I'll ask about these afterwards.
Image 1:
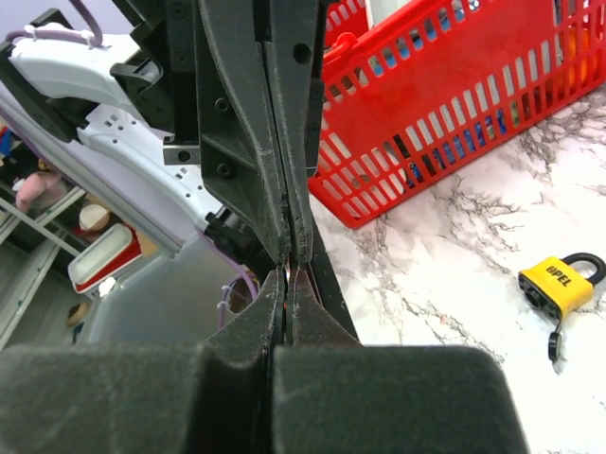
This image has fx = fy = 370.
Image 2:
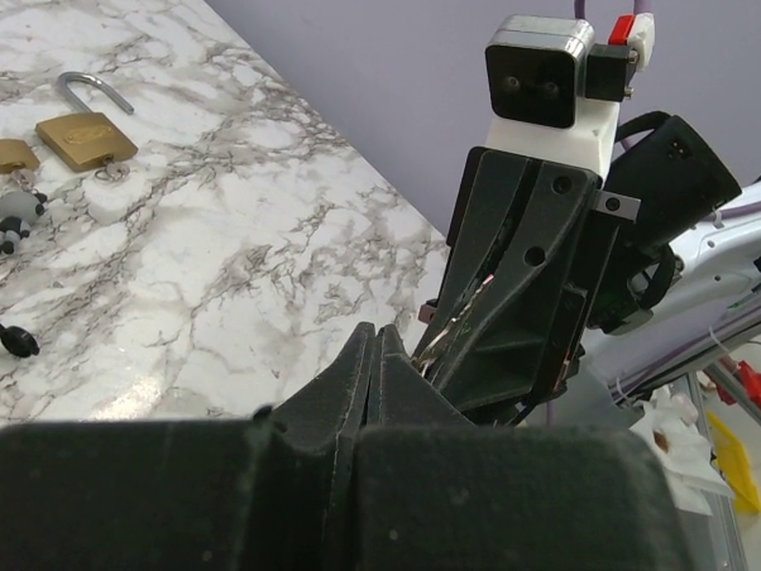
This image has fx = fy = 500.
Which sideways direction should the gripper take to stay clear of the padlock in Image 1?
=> Left
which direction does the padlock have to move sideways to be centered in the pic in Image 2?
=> Right
